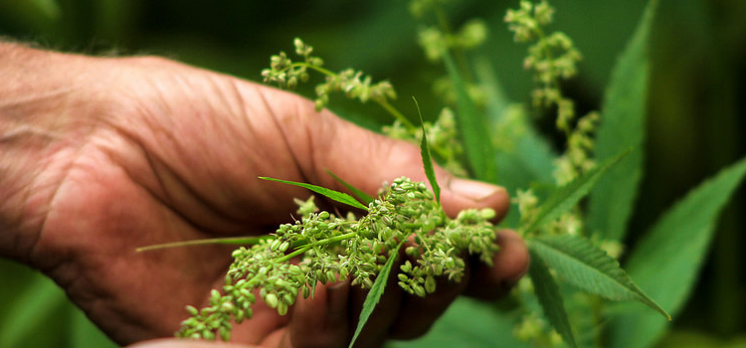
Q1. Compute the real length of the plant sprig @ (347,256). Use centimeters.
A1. I'd say 9.7 cm.

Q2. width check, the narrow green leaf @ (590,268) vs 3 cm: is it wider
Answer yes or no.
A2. no

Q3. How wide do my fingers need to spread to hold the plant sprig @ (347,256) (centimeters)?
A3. About 3.1 cm.

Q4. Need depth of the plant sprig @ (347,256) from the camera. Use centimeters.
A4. Maybe 29.5 cm.

